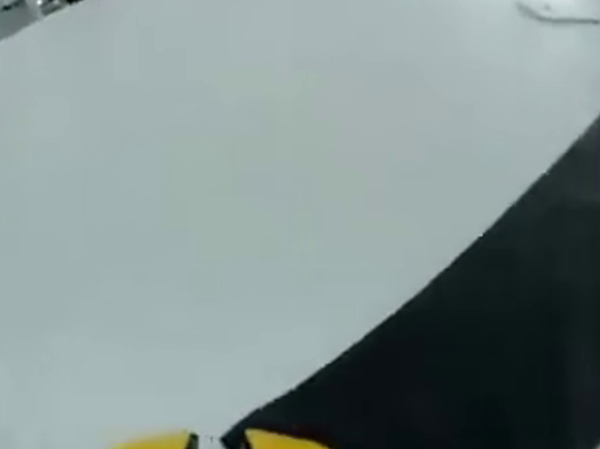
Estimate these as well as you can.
**Order the surface at [102, 295] and the dark sleeve at [535, 338] by distance to the camera: which is closest?
1: the dark sleeve at [535, 338]
2: the surface at [102, 295]**
1

**Order the surface at [70, 251] and the broad white worktop at [155, 169] by distance to the camera: which is closest?
1: the broad white worktop at [155, 169]
2: the surface at [70, 251]**
2

**Order the surface at [134, 384] and the surface at [233, 98] by distance to the camera: which is closest?
1: the surface at [233, 98]
2: the surface at [134, 384]**
2

**In three-dimensional space, how far apart are the surface at [70, 251] and the surface at [495, 265]?
1: 19.7 inches
2: 9.1 inches**
2

